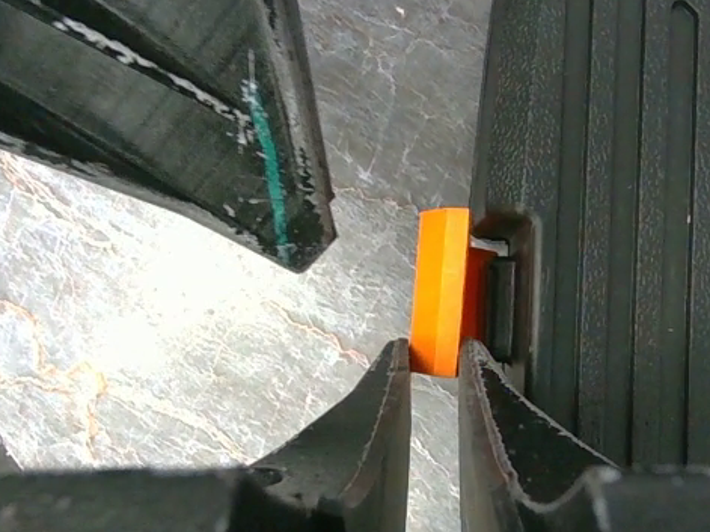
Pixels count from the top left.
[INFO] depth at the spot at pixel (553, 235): 14.1 centimetres
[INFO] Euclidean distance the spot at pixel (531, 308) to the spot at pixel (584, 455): 6.4 centimetres
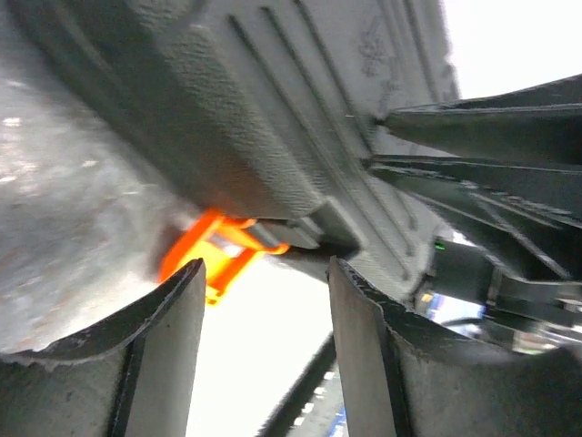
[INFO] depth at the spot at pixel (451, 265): 42.9 centimetres
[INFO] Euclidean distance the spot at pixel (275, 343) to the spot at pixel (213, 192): 14.0 centimetres
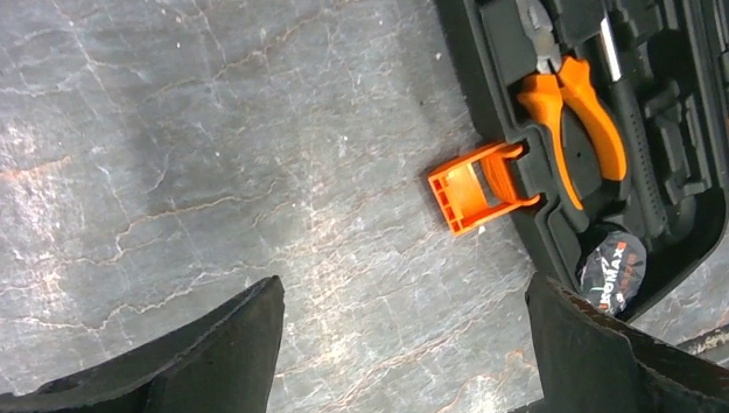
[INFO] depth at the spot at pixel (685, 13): 27.0 centimetres
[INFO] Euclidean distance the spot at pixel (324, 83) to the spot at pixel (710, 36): 23.9 centimetres
